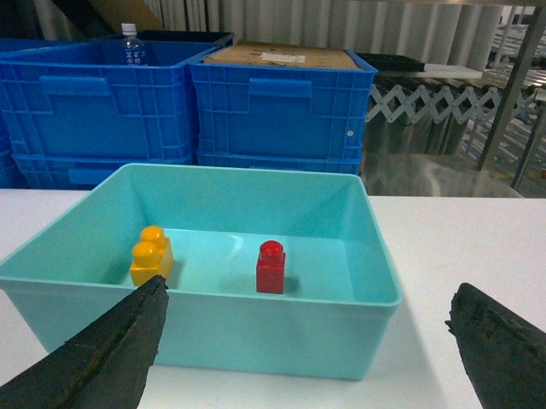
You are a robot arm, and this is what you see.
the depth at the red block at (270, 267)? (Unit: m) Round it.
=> 0.36
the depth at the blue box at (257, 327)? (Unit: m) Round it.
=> 0.26
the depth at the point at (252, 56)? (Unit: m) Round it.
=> 0.70
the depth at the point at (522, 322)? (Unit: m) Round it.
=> 0.09
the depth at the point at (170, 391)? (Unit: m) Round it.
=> 0.28
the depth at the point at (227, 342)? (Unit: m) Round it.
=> 0.27
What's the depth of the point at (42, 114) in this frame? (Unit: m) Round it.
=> 0.56
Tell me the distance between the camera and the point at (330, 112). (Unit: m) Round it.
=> 0.59
